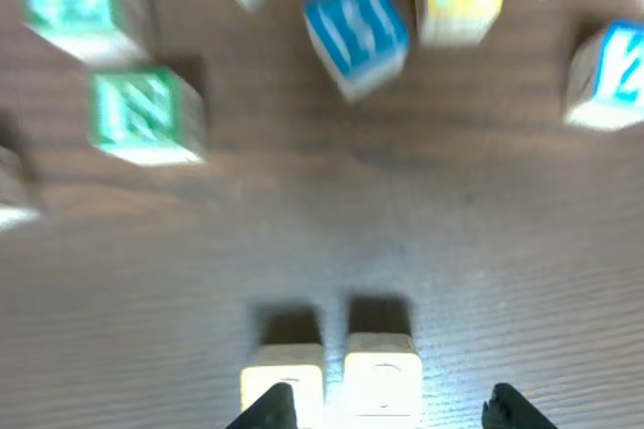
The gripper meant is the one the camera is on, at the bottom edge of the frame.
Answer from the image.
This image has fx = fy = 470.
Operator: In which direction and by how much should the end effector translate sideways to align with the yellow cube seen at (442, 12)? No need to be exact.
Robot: Something like 0.02 m right.
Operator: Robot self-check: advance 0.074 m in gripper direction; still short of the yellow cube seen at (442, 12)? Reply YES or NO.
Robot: YES
